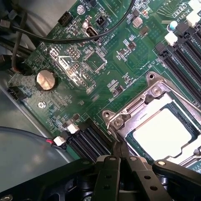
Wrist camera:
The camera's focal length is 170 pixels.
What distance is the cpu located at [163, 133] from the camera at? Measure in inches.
5.9 in
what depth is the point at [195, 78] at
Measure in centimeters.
13.7 cm
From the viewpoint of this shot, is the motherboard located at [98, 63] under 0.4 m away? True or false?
true
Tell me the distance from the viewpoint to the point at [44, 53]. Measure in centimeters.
16.7 cm
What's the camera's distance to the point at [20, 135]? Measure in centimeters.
15.3 cm
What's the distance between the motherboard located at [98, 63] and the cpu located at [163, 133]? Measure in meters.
0.089 m
